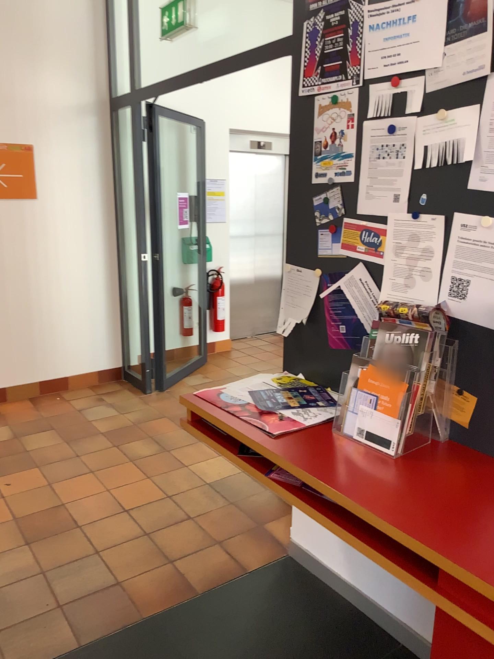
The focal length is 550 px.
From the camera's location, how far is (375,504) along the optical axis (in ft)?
4.35

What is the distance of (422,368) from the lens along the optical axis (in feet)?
5.29

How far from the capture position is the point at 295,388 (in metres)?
2.07

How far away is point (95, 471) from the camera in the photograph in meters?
3.28

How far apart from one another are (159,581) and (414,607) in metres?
1.04

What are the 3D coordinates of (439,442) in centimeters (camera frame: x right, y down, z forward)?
(58, 36, 164)

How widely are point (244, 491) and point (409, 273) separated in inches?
71.2

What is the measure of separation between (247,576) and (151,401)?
2.27 m

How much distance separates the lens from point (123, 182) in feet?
15.2

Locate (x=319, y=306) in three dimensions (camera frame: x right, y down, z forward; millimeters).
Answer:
(279, -61, 2092)

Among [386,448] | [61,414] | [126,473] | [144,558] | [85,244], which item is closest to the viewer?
[386,448]

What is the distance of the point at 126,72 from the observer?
14.6ft

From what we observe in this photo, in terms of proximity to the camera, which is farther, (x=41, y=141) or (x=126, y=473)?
(x=41, y=141)

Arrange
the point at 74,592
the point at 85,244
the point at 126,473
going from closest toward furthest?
the point at 74,592
the point at 126,473
the point at 85,244

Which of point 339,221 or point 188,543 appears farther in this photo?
point 188,543

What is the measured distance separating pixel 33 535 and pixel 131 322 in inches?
97.7

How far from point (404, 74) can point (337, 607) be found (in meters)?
1.96

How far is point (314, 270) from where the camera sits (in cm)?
211

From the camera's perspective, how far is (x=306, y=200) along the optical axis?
6.80 feet

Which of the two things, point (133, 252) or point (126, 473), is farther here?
point (133, 252)

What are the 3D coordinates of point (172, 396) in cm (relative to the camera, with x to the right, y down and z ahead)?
(-61, 62, 455)

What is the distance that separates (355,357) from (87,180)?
3.35 meters

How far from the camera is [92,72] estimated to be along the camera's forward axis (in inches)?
170
